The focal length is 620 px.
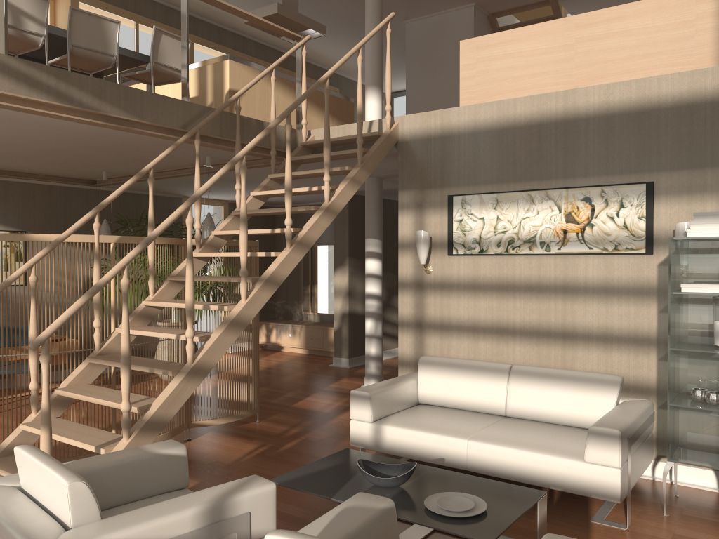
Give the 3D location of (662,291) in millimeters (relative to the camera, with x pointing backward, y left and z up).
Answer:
(-4153, -2021, -148)

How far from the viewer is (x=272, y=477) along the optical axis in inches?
166

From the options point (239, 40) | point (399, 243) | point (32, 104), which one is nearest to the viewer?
point (32, 104)

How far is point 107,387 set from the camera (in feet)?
23.6

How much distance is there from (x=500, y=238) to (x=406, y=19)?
582 cm

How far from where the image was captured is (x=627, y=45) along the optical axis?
444cm

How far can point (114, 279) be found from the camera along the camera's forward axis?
4350 mm

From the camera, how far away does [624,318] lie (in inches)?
169

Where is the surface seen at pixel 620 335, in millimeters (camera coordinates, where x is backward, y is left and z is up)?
(-4310, -1805, -459)

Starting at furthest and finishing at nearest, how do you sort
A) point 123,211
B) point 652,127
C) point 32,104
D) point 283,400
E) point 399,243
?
1. point 123,211
2. point 283,400
3. point 399,243
4. point 652,127
5. point 32,104

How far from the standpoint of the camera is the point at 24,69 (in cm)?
381

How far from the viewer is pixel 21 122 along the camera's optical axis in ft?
14.9

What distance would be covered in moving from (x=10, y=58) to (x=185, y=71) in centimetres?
135

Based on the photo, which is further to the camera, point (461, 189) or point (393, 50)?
point (393, 50)

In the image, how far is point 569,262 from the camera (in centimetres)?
450

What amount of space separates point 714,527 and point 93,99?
4.60 metres

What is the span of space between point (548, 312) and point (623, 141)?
1309 millimetres

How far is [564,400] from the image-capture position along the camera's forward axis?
405 centimetres

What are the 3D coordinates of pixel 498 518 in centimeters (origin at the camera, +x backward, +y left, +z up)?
(-282, -63, -113)

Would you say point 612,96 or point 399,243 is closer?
point 612,96

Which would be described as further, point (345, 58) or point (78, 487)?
point (345, 58)

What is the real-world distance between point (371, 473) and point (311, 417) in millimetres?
2596

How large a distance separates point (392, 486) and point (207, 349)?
1319 millimetres
